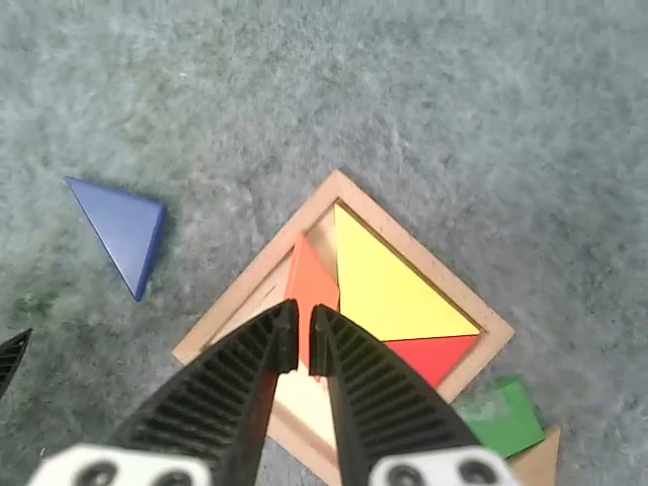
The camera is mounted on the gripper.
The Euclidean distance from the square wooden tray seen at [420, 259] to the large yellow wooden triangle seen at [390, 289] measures 2.1 centimeters.
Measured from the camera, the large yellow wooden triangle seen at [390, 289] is 22.4 centimeters away.
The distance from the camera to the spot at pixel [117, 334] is 23.4 centimeters.
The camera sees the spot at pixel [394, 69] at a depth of 23.0 centimeters.
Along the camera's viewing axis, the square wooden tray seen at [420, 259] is 22.5 centimeters out.
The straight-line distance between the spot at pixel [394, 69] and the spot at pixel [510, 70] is 5.6 centimeters.
